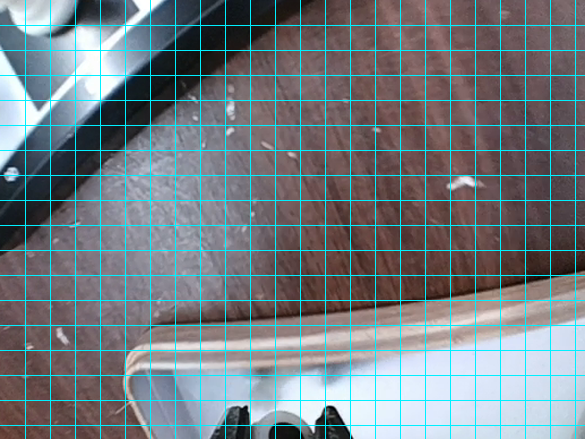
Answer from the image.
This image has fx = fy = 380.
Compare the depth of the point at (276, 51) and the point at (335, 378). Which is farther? point at (335, 378)
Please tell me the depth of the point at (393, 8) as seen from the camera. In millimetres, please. 72
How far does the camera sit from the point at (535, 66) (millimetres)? 73
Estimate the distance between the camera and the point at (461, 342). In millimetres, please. 80
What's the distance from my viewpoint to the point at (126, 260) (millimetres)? 95
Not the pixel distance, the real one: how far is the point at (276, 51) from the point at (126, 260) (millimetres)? 65
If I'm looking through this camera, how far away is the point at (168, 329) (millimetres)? 98
